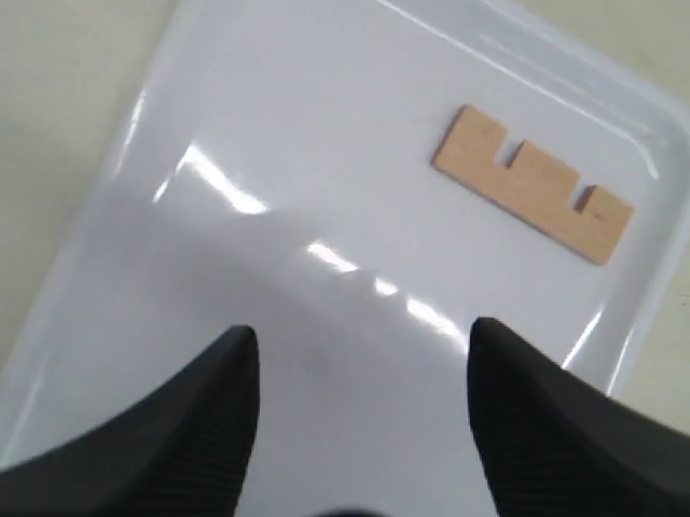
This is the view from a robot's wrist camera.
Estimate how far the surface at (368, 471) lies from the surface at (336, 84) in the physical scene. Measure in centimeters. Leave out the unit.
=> 13.9
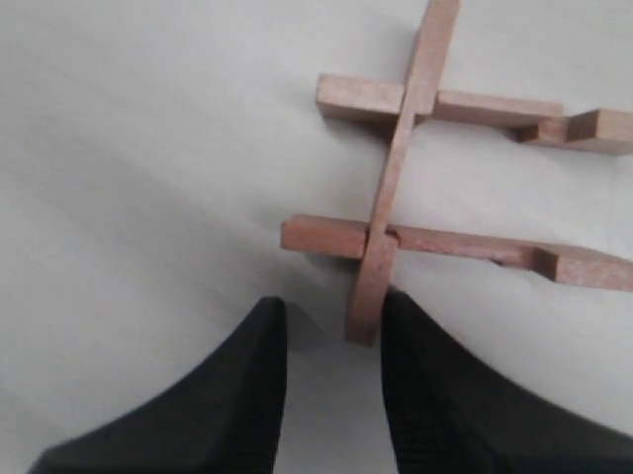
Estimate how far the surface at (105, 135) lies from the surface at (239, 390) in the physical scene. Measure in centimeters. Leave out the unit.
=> 8.8
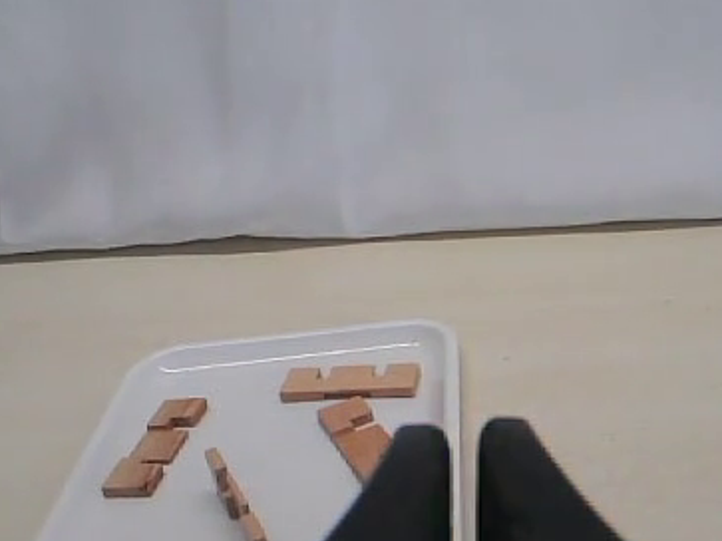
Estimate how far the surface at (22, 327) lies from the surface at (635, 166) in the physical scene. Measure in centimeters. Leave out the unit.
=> 42.8
